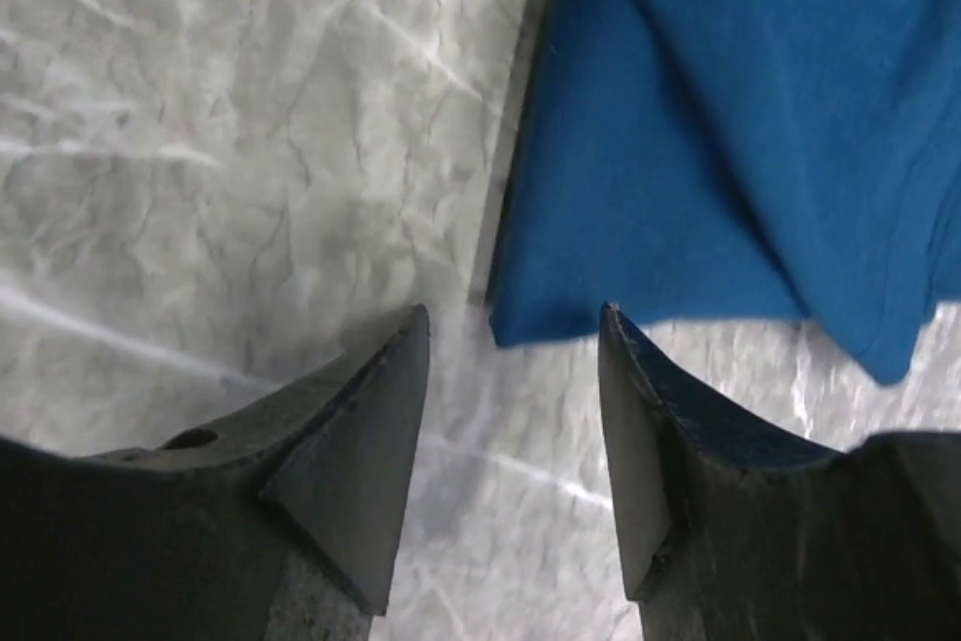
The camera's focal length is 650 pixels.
- L/R offset to the blue cloth near 790,111 from the tips? I need it in millimeters.
- right 68 mm
- Say the depth of the blue cloth near 790,111. I need it in millimeters.
- 158 mm
